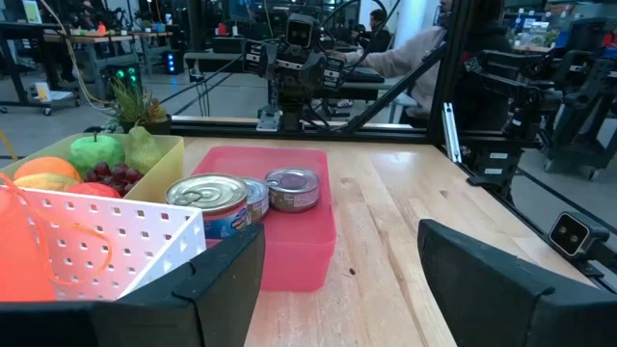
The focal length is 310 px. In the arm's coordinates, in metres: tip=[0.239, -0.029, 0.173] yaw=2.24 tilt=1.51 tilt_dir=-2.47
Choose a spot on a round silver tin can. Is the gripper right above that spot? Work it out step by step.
Round silver tin can: at (257, 205)
Going straight down, the gripper lands: below the image
Error right in the image: about -0.075 m
Error up in the image: about 0.279 m
Image right, in the arm's axes = (cos(yaw), sin(yaw)) = (cos(2.24), sin(2.24)) = (-0.620, 0.784)
Image up, in the arm's axes = (-sin(yaw), cos(yaw)) = (-0.784, -0.620)
Move = error right * image right + error up * image up = -0.075 * (-0.620, 0.784) + 0.279 * (-0.784, -0.620) = (-0.172, -0.232) m
Target = tip + move = (0.239, -0.029) + (-0.172, -0.232) = (0.067, -0.261) m
Distance to move = sqrt((-0.172)^2 + (-0.232)^2) = 0.289 m
Lined up (within 0.02 m)? 0.289 >= 0.02, so no
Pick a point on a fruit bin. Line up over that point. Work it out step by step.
Fruit bin: at (164, 174)
Going straight down, the gripper lands: below the image
Error right in the image: about -0.223 m
Error up in the image: about 0.331 m
Image right, in the arm's axes = (cos(yaw), sin(yaw)) = (cos(2.24), sin(2.24)) = (-0.620, 0.784)
Image up, in the arm's axes = (-sin(yaw), cos(yaw)) = (-0.784, -0.620)
Move = error right * image right + error up * image up = -0.223 * (-0.620, 0.784) + 0.331 * (-0.784, -0.620) = (-0.121, -0.380) m
Target = tip + move = (0.239, -0.029) + (-0.121, -0.380) = (0.118, -0.409) m
Distance to move = sqrt((-0.121)^2 + (-0.380)^2) = 0.399 m
Lined up already (within 0.02 m)? 0.399 >= 0.02, so no
